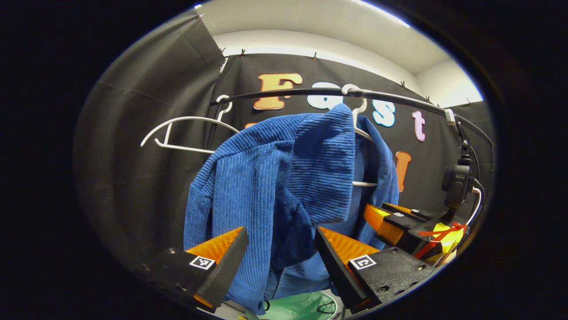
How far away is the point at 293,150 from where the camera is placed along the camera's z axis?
0.580ft

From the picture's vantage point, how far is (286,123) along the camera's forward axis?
175 millimetres

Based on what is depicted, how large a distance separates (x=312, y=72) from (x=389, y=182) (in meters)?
0.89

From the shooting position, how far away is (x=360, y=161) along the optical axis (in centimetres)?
25.7

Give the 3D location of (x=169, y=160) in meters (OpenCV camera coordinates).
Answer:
(-0.582, -0.013, 0.553)

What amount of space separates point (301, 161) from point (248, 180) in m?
0.07

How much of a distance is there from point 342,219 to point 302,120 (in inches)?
5.85

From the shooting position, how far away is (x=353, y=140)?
0.15 meters

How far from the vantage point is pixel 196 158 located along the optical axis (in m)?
0.75

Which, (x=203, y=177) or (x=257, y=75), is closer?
(x=203, y=177)

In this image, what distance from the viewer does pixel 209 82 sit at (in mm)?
702

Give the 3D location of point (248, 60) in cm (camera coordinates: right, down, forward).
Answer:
(-26.1, -86.1, 77.3)

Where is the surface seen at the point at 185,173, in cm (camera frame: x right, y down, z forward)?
(-56.2, 6.9, 67.3)

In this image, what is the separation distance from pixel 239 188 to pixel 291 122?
0.11 m

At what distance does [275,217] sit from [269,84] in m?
0.86

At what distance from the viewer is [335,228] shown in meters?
0.26

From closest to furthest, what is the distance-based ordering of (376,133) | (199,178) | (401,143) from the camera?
(199,178)
(376,133)
(401,143)

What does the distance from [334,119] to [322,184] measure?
92 mm

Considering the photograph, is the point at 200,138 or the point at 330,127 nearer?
the point at 330,127

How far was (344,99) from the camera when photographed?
28.10 inches

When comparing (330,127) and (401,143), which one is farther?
(401,143)

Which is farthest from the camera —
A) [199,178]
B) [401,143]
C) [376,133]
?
[401,143]

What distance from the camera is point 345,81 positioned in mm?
714
